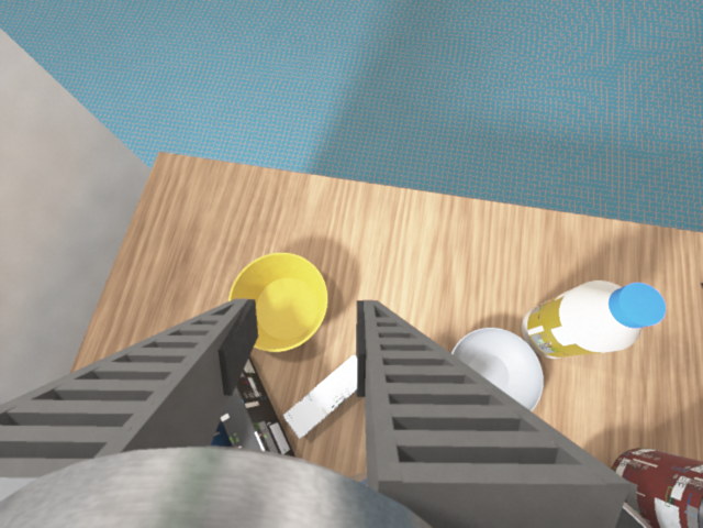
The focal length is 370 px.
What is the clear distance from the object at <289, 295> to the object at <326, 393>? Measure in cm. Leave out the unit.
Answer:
4.2
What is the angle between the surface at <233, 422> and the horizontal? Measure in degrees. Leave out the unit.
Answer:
0
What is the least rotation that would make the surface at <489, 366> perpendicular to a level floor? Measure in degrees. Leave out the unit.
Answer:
90
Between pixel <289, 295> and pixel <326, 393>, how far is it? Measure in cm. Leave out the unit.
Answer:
11.6
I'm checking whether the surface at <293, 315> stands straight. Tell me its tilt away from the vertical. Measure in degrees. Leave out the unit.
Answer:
90
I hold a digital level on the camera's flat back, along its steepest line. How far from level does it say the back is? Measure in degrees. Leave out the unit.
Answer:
18
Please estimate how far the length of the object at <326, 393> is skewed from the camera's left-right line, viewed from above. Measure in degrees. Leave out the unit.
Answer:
39
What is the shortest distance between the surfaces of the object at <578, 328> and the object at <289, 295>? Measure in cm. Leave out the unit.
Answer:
20.4
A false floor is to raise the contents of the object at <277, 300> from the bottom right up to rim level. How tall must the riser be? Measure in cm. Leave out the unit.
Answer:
4.1
